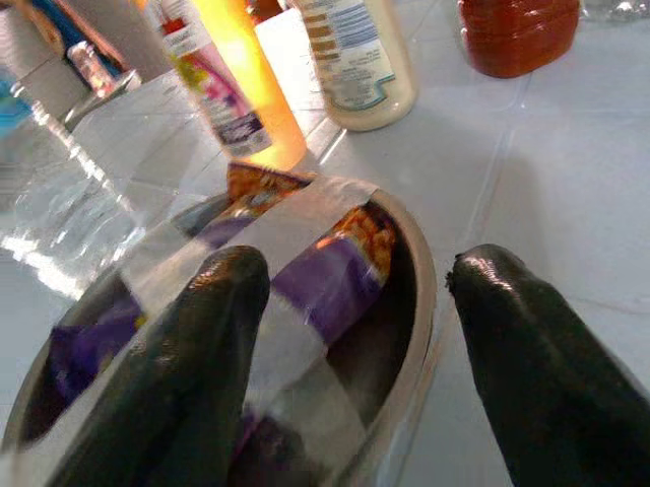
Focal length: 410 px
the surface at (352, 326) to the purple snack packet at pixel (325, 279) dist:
2.2 centimetres
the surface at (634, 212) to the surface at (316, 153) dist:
18.4 centimetres
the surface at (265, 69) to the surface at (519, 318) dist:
21.7 centimetres
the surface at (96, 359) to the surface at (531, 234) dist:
17.6 centimetres
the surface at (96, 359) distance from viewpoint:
15.3 centimetres
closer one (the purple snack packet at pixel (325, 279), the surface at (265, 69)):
the purple snack packet at pixel (325, 279)
